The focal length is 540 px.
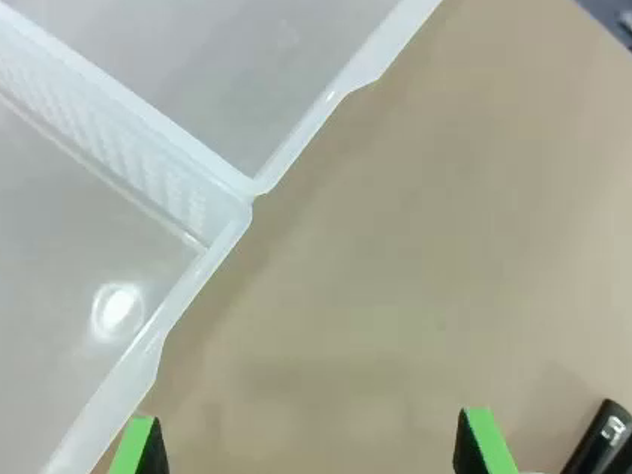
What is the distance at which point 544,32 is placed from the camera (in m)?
0.328

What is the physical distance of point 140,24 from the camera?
0.276m

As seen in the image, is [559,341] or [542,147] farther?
[542,147]

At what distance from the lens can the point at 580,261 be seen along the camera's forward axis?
0.296 meters

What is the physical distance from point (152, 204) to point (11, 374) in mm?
108

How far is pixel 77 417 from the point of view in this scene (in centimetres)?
23.0

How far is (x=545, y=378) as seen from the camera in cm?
27.8

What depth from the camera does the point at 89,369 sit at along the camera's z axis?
23.5 cm

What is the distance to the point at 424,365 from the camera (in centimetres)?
26.7

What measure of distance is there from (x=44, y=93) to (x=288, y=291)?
15.0cm

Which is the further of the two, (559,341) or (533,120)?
(533,120)

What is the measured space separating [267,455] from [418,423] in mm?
77

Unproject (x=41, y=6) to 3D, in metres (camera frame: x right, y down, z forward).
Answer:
(-0.157, -0.135, 0.268)

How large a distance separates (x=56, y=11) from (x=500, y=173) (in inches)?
10.61

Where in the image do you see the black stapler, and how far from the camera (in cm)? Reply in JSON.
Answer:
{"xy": [629, 452], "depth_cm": 23.1}

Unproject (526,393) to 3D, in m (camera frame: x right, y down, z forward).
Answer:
(0.115, 0.084, 0.274)

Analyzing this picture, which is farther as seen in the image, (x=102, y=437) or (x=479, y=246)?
(x=479, y=246)

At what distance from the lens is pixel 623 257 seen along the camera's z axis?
30.4cm
